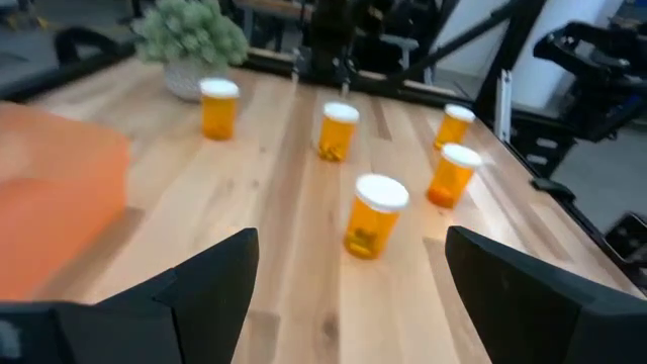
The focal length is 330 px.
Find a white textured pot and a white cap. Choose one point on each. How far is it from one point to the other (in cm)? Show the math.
White textured pot: at (185, 72), depth ≈ 46.2 cm
White cap: at (380, 191), depth ≈ 27.8 cm
Gap across the image ≈ 29.6 cm
Depth gap = 46.2 − 27.8 = 18.4 cm
Total distance = √(gap across the image² + depth gap²) = √(29.6² + 18.4²) = 34.9 cm
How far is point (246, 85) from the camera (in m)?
0.61
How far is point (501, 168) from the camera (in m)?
0.53
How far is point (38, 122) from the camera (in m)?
0.28
